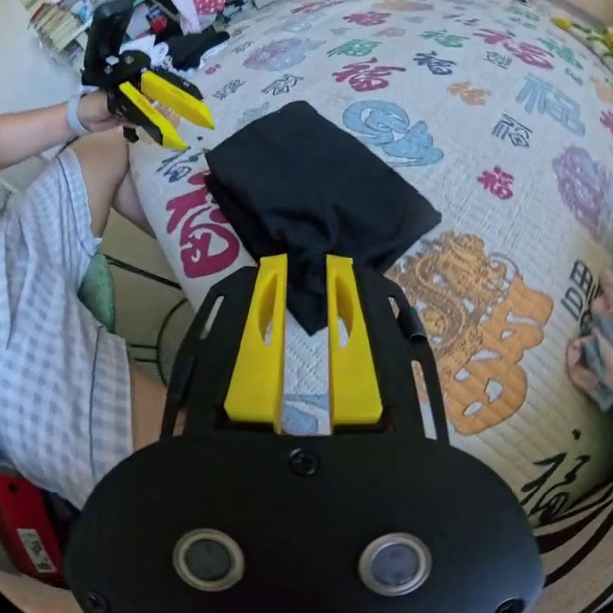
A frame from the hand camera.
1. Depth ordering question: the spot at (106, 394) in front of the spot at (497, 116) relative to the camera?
yes
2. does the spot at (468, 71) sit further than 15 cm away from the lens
yes
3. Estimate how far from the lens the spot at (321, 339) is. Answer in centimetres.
24.6 cm
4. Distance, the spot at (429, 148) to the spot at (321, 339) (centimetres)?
26.6 cm
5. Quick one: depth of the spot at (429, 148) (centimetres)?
26.0 cm
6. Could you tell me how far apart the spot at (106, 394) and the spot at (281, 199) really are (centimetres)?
28.7 cm
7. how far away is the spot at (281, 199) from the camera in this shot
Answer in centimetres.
27.9 cm
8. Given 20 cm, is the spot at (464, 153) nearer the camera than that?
no
